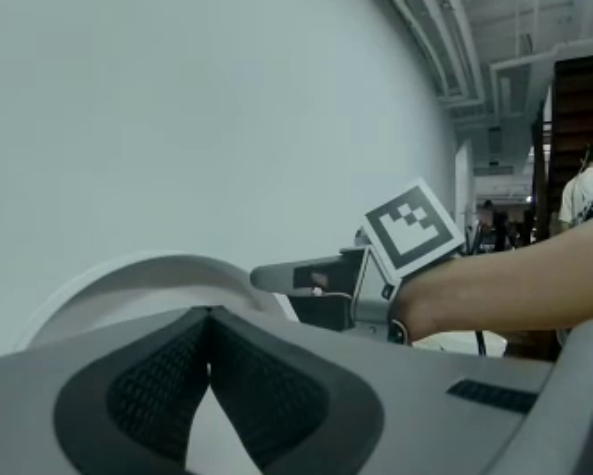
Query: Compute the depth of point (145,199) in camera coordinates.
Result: Roughly 17.7 inches.
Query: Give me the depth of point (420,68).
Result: Roughly 86.2 inches.
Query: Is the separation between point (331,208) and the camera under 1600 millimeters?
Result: yes
